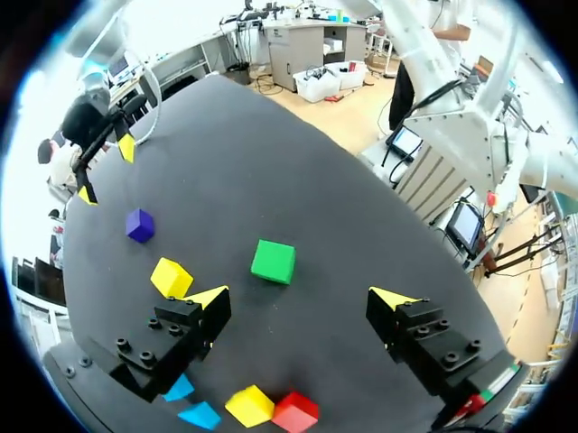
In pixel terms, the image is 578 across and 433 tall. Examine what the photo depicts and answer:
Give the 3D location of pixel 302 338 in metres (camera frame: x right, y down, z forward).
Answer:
(0.005, 0.109, 0.153)

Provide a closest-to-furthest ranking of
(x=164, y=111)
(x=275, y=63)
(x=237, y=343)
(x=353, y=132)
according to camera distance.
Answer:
(x=237, y=343) → (x=164, y=111) → (x=353, y=132) → (x=275, y=63)

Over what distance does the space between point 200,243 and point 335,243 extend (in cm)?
14.9

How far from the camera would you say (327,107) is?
4.733 ft

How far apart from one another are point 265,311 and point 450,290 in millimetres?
208

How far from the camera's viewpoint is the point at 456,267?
0.548 ft

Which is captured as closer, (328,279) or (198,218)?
(328,279)

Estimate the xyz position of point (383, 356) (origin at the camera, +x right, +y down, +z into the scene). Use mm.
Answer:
(84, 134, 138)

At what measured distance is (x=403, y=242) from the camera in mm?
186

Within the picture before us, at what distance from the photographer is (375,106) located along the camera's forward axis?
145.6 centimetres

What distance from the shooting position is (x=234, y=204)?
214 millimetres

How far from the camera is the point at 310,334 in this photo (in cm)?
15.4

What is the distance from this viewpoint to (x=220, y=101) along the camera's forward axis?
0.318 meters

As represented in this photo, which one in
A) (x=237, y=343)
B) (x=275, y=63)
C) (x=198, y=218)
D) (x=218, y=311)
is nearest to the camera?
(x=218, y=311)

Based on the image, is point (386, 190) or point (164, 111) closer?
point (386, 190)

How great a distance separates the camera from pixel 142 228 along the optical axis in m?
0.181

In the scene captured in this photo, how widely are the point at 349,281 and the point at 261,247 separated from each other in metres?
0.090

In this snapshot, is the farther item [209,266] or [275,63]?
[275,63]

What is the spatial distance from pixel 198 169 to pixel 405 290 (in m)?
0.305

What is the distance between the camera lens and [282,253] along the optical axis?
157mm

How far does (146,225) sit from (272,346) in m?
0.209

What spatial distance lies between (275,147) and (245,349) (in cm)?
24.8

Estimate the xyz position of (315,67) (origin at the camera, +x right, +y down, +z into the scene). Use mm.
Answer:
(175, -1525, 1423)
